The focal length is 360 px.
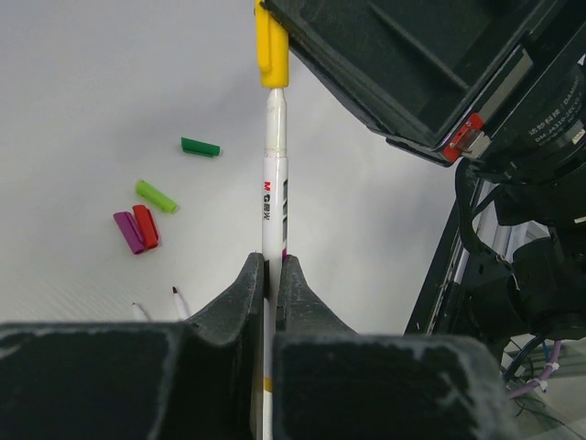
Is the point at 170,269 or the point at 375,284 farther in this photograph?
the point at 375,284

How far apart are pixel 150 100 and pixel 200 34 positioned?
14.4 cm

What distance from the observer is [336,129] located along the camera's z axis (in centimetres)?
48.9

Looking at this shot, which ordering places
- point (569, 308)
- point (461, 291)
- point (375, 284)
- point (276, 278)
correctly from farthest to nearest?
point (461, 291)
point (375, 284)
point (569, 308)
point (276, 278)

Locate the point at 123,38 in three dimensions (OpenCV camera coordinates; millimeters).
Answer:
(-202, -219, 424)

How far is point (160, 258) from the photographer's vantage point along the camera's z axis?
321mm

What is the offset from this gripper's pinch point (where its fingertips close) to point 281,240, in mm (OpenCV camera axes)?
(-5, -12, -10)

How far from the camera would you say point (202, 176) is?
1.238 feet

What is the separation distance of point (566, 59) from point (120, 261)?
31.9 centimetres

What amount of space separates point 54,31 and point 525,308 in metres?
0.568

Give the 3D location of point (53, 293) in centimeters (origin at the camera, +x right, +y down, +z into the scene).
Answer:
(-18.7, 5.6, 27.8)

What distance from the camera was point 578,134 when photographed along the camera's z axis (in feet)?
0.525

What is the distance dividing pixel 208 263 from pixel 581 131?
0.933ft

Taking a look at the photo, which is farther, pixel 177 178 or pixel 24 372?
pixel 177 178

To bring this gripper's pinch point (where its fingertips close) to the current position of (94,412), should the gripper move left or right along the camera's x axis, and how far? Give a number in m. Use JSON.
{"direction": "left", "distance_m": 0.018}

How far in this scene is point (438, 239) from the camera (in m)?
0.465

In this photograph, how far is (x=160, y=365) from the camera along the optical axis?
0.033 metres

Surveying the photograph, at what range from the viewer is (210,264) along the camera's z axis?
0.336 meters

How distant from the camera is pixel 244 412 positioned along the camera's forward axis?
66 mm

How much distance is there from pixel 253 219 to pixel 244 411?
31.5cm

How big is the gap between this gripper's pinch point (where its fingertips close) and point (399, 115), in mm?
72

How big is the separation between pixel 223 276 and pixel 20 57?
1.008 feet

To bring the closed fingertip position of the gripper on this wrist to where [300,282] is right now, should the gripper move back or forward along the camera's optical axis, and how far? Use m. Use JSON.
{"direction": "back", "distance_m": 0.038}

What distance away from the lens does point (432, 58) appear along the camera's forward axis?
0.421 ft

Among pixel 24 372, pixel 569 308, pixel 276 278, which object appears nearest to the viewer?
pixel 24 372

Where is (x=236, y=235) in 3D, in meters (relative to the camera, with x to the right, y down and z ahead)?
(-0.055, 0.013, 0.360)

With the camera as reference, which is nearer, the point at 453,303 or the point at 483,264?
the point at 453,303
